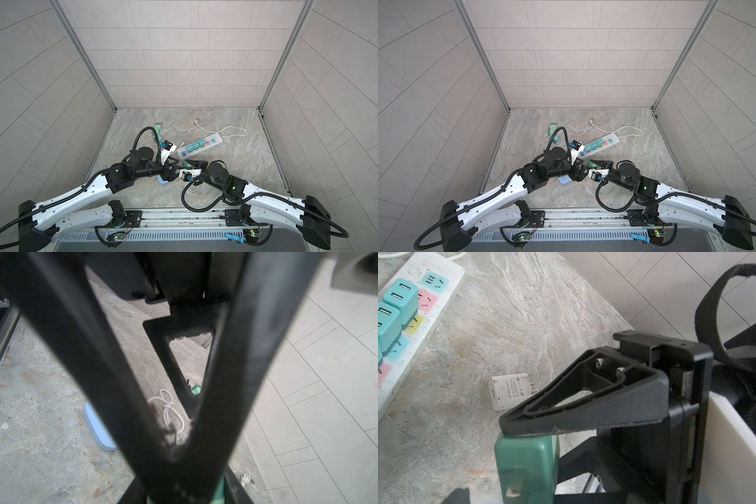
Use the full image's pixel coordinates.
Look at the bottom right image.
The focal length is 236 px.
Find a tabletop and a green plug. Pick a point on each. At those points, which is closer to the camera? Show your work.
Tabletop: pixel (513, 286), depth ≈ 49.3 cm
Green plug: pixel (528, 468), depth ≈ 12.5 cm
Comparison: 12.5 < 49.3
Closer: green plug
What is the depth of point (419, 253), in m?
0.384
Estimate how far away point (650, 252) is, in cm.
58.7
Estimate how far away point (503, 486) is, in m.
0.126
